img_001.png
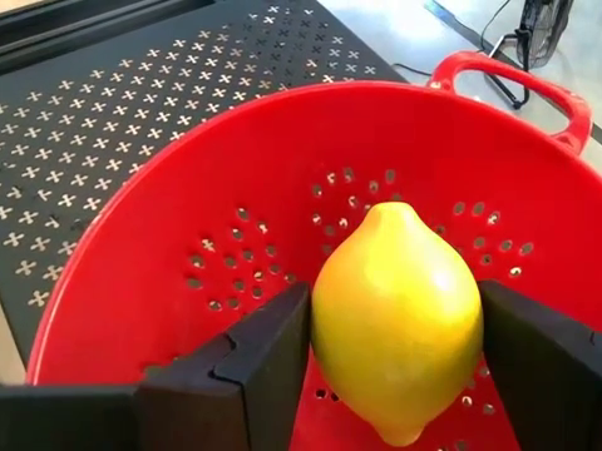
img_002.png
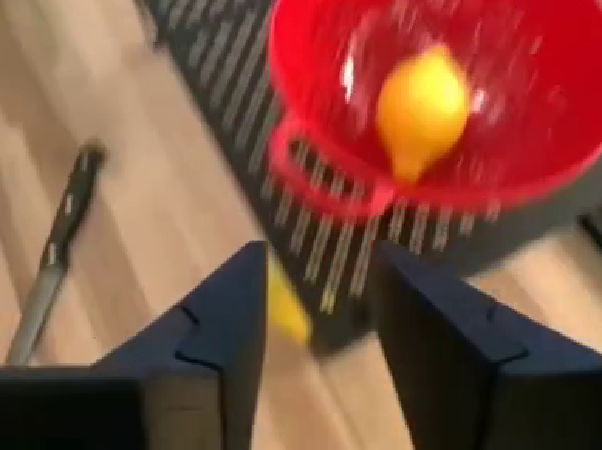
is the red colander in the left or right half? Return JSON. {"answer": "right"}
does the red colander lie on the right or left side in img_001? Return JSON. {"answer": "left"}
